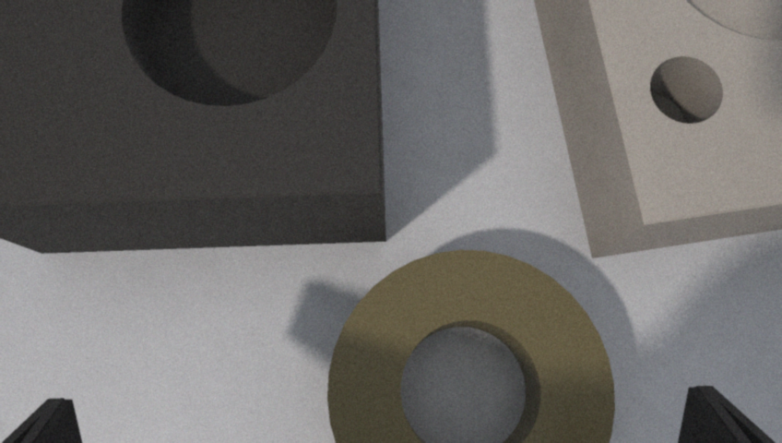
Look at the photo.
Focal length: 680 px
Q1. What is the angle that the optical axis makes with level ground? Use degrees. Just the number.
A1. 77

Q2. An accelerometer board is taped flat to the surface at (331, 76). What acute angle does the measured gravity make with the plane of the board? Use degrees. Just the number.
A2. 90

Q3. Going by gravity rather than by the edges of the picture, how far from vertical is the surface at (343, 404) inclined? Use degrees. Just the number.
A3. 90

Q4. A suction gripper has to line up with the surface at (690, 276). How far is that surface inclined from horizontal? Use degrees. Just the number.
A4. 0

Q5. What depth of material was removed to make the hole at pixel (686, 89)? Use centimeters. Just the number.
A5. 2

